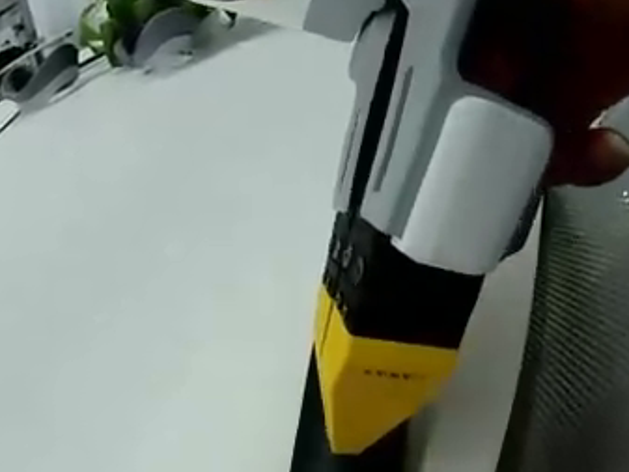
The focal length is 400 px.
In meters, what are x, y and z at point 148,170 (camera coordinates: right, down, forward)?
(-0.127, -0.054, 0.284)

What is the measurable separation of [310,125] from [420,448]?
248 mm

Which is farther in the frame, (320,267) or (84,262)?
(84,262)

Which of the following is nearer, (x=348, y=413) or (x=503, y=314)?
(x=348, y=413)

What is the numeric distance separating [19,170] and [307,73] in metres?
0.334

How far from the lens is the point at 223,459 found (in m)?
0.126

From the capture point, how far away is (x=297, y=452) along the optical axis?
0.116 metres

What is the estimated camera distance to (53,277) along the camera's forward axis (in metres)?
0.211

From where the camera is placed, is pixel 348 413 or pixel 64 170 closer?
pixel 348 413

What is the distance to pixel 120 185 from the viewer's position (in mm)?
275

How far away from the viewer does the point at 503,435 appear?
12.1 cm

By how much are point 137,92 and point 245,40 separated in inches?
8.01

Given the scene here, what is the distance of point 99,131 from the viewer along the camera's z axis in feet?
1.209

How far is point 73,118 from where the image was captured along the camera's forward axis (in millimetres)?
426

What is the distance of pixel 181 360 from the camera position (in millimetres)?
160

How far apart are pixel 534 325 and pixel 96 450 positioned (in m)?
0.204

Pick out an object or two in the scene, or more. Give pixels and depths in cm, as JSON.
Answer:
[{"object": "white table", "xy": [64, 355], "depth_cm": 16.7}]

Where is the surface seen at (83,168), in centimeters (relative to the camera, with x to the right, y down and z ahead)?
(-20.8, -7.0, 31.0)
